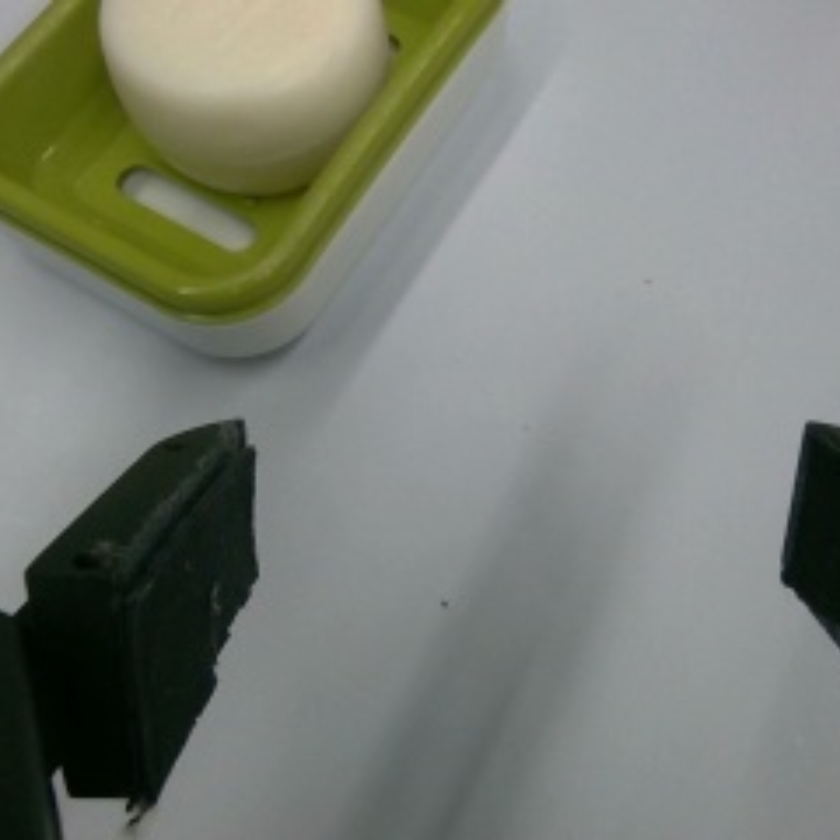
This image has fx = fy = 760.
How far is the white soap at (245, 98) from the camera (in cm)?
17.2
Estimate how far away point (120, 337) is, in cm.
19.6
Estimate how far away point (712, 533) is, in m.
0.179
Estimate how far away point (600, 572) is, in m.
0.177
